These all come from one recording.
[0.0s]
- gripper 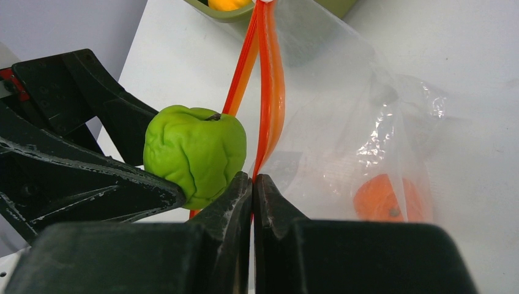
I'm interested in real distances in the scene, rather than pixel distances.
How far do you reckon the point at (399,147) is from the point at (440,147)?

I'd say 0.04 m.

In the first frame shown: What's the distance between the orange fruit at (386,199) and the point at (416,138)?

Somewhere around 0.09 m.

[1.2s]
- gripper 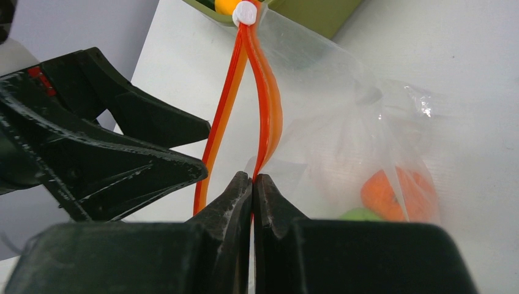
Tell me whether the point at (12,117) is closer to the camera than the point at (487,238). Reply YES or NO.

YES

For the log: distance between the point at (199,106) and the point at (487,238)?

The distance is about 0.49 m.

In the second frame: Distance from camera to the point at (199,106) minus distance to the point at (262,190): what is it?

by 0.43 m

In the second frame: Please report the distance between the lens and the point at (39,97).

0.14 m from the camera.

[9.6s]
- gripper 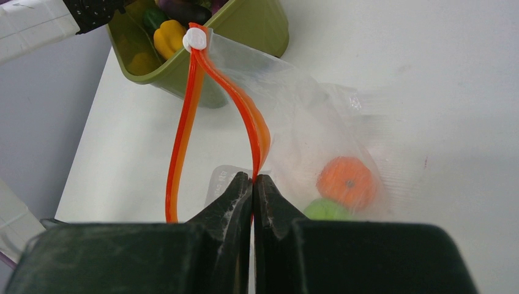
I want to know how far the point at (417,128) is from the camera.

0.35 m.

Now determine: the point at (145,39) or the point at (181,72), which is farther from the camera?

The more distant is the point at (145,39).

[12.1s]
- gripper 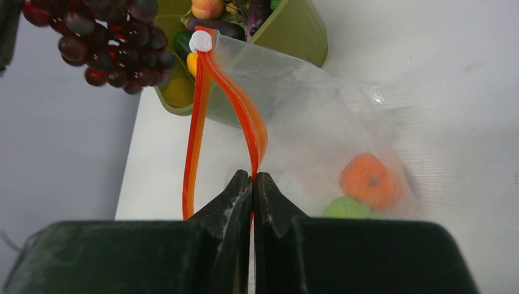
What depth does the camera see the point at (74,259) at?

0.03 m from the camera.

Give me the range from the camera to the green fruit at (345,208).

I'd say 0.34 m.

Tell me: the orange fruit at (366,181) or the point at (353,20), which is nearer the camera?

It's the orange fruit at (366,181).

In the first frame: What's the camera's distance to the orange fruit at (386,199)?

I'd estimate 0.32 m.

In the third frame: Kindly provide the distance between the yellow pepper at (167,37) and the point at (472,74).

Roughly 0.51 m.

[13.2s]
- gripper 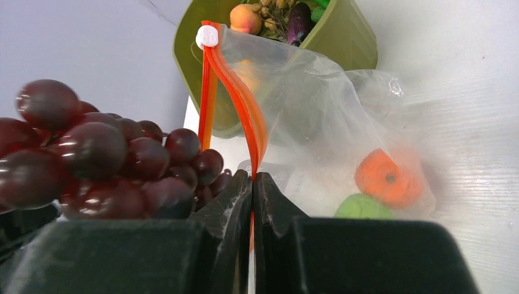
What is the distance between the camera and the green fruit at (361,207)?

Approximately 0.32 m.

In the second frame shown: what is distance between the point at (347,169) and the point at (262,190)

Best guess: 0.27 m.

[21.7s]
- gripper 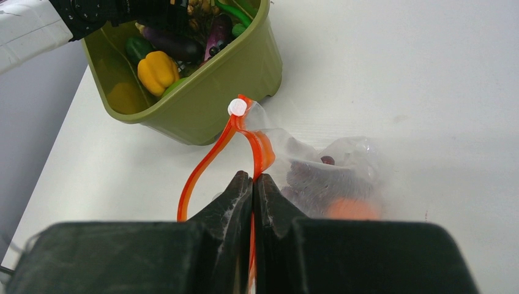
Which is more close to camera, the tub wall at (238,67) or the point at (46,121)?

The tub wall at (238,67) is closest.

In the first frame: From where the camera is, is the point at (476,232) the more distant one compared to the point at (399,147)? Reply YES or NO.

NO

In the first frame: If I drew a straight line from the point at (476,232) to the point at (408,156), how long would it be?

Approximately 0.10 m.

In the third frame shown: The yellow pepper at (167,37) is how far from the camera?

About 0.52 m.

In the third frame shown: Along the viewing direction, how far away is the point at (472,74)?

Approximately 0.34 m.

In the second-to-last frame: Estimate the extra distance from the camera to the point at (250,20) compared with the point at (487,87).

My estimate is 0.25 m.

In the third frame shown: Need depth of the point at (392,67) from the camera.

Maybe 0.39 m.

